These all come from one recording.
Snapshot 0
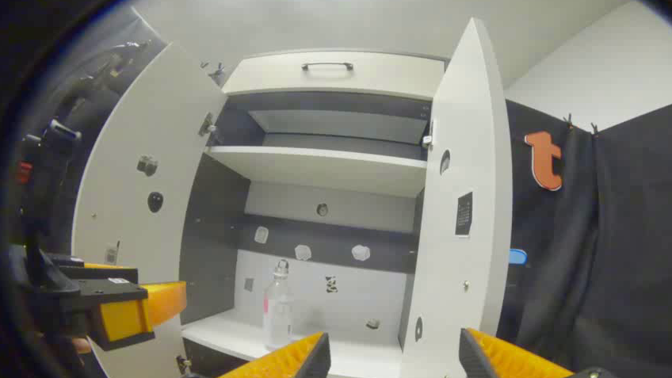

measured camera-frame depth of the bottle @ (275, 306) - 42.3 cm
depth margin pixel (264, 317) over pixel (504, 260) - 28.3 cm
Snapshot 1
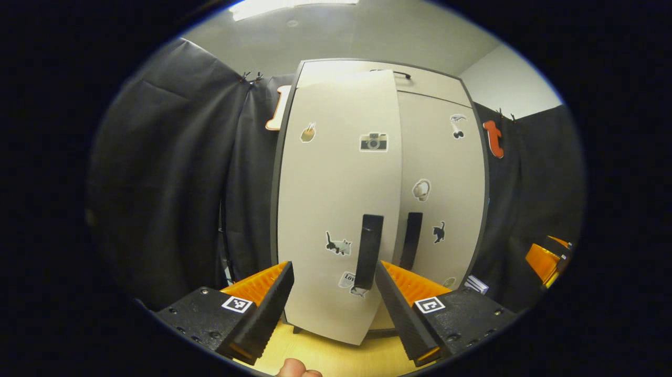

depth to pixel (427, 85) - 34.1 cm
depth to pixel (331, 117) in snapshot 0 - 62.9 cm
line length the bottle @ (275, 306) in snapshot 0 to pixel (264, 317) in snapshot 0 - 4.3 cm
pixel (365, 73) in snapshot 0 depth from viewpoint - 50.6 cm
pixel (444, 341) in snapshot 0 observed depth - 18.7 cm
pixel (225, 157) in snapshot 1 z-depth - 68.8 cm
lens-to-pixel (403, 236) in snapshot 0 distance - 65.5 cm
